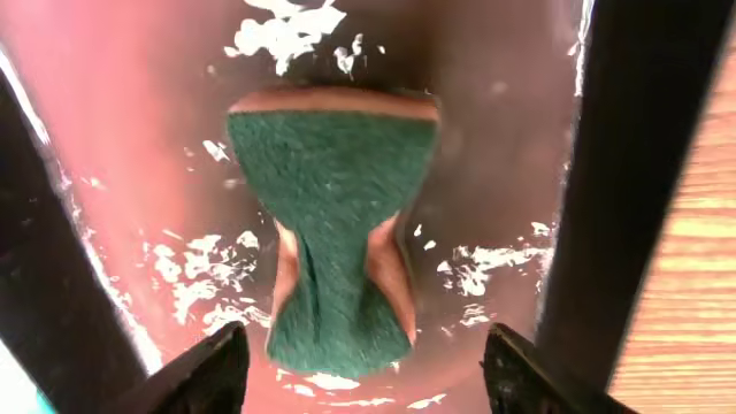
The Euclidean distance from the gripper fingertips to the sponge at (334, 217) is 3 cm.
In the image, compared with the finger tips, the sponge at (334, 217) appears higher.
